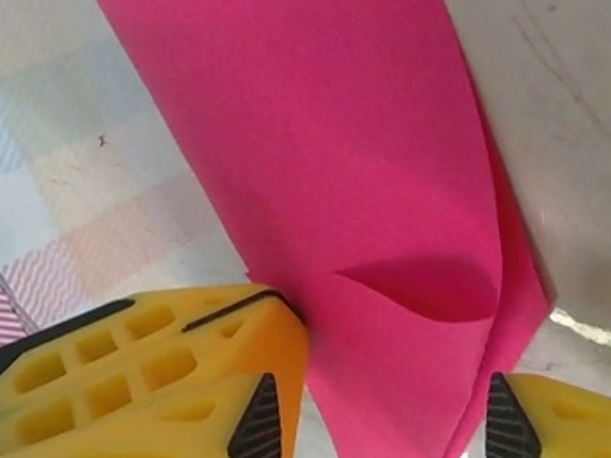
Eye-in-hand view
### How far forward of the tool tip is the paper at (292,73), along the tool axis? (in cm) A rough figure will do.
4 centimeters.

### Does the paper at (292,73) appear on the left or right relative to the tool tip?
Left.

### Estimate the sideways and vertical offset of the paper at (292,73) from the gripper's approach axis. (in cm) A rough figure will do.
Left: 1 centimeter, up: 3 centimeters.

